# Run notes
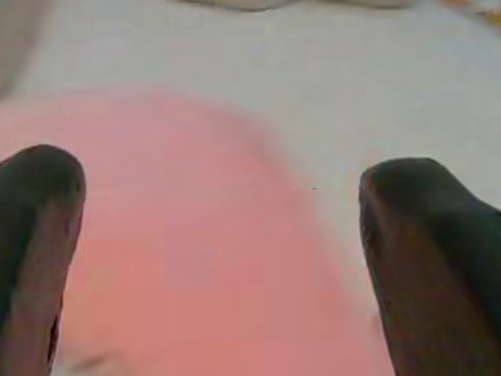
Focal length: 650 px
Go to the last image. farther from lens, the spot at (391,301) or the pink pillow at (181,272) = the pink pillow at (181,272)
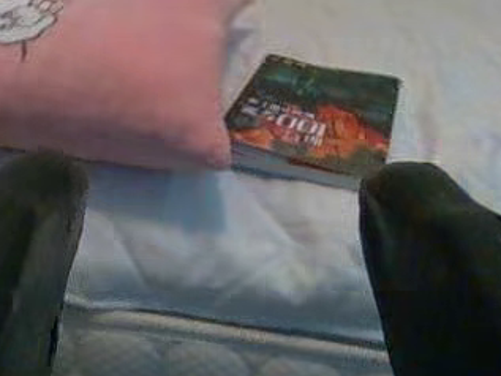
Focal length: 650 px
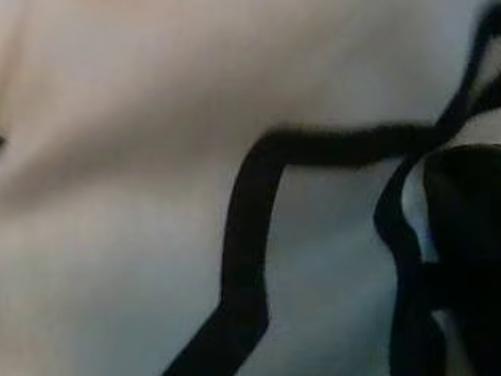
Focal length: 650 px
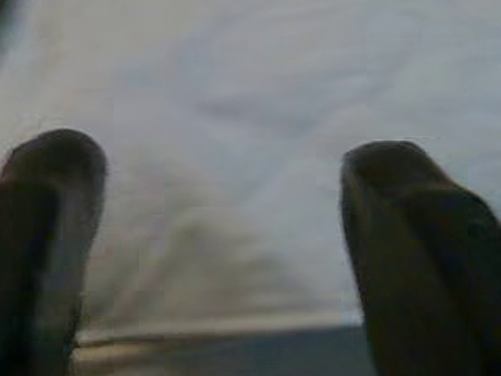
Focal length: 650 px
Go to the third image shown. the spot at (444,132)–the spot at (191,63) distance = 39mm
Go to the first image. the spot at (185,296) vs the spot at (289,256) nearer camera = the spot at (185,296)
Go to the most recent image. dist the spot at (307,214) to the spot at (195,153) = 69mm
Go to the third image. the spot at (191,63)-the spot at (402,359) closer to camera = the spot at (191,63)
